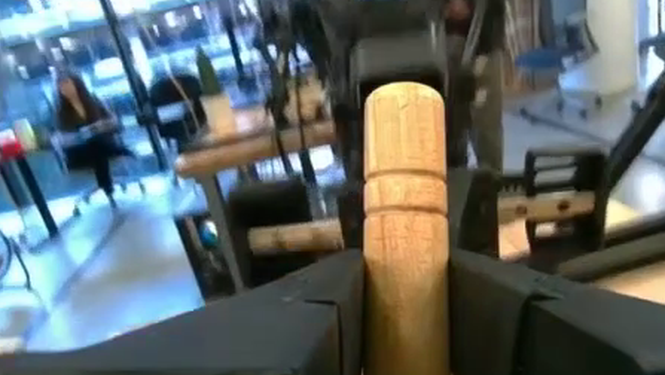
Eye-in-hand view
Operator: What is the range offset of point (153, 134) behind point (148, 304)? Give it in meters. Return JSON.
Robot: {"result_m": 1.26}
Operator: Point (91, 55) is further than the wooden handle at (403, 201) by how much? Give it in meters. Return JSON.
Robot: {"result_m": 3.94}
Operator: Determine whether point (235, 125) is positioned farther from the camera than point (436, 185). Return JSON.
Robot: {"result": true}
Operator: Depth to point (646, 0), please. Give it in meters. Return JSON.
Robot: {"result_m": 3.66}
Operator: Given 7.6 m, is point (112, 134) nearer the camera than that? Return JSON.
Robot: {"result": true}
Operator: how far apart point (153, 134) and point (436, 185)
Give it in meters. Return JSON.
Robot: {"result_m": 4.03}
